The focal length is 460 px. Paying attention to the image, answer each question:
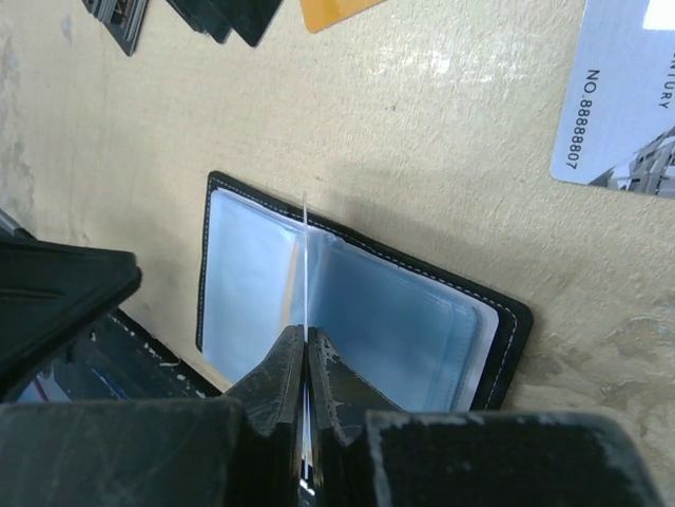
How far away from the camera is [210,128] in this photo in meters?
0.218

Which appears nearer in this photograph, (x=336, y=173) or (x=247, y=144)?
(x=336, y=173)

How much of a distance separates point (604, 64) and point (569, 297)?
6.2 cm

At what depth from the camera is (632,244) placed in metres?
0.122

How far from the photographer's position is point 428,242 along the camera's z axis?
158 mm

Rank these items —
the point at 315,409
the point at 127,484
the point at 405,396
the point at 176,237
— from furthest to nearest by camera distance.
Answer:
the point at 176,237 → the point at 405,396 → the point at 315,409 → the point at 127,484

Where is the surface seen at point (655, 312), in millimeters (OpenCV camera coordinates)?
(82, 15, 122)

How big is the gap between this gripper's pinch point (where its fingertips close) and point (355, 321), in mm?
34

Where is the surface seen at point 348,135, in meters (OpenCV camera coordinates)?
(0.004, -0.043, 0.170)

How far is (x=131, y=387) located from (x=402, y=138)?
0.280m

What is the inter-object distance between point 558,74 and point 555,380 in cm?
8.8

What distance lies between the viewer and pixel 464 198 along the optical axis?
0.483 ft

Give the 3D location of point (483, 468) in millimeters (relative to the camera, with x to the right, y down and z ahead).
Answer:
(10, 14, 31)

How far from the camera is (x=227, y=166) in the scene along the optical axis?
216mm

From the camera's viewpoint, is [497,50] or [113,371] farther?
[113,371]

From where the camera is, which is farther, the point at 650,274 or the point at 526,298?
the point at 526,298

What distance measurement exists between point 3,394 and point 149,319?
9.5cm

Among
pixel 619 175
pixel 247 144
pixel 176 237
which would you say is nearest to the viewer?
pixel 619 175

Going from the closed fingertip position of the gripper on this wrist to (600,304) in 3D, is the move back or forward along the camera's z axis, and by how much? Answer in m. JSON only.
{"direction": "back", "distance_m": 0.018}

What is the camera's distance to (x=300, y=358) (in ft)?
0.358

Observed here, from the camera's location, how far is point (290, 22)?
0.575 feet

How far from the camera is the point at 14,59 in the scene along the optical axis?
351 mm

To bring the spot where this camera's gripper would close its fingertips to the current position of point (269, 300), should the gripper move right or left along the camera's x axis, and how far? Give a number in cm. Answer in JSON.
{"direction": "left", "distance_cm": 2.0}

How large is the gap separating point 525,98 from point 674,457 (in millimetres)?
105

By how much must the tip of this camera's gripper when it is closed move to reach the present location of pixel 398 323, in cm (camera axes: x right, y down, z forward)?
(3.2, -0.3, 2.0)

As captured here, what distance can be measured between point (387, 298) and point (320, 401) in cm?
8.9

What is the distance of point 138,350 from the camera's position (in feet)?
1.007
